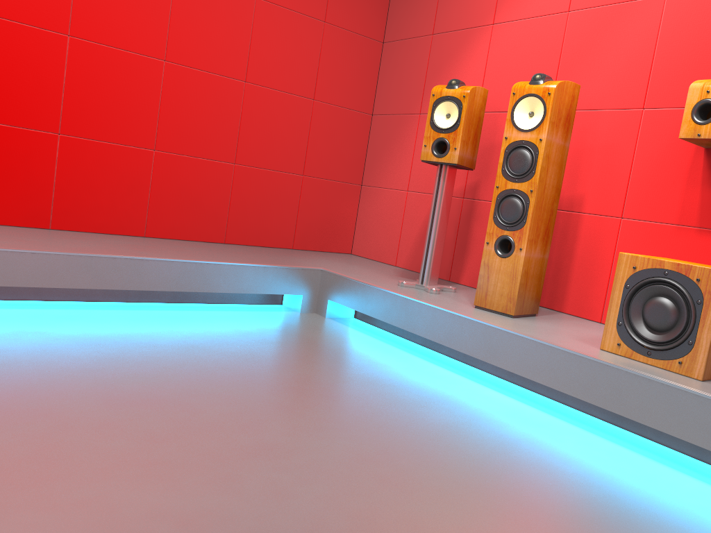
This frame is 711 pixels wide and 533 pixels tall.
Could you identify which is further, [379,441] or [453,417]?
[453,417]

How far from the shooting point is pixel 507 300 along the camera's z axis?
267 centimetres

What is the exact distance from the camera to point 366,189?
4.37m

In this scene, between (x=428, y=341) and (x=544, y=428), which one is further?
(x=428, y=341)

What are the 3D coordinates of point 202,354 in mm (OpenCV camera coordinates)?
(-570, 327, 2293)

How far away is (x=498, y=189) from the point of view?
271 cm

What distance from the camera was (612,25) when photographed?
9.61ft

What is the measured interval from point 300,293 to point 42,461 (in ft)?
6.69

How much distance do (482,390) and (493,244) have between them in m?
0.68

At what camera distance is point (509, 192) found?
2.67 m

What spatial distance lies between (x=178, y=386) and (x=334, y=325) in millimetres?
1328

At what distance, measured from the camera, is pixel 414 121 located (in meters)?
4.00

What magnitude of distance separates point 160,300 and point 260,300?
0.56 metres

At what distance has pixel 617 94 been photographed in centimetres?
289

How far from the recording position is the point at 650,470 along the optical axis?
1.81 meters

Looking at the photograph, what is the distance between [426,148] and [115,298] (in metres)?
1.67

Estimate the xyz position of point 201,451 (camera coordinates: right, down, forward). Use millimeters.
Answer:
(-373, 447, 1488)

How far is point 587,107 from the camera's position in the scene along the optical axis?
3.01m

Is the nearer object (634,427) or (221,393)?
(221,393)

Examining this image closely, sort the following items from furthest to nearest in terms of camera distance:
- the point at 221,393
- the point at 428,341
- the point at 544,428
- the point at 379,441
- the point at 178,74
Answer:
the point at 178,74 > the point at 428,341 > the point at 544,428 > the point at 221,393 > the point at 379,441

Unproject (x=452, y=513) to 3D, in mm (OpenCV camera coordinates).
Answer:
(216, 550, 1372)

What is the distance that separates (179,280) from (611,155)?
6.94ft

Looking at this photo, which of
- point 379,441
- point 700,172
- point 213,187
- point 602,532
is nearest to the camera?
point 602,532
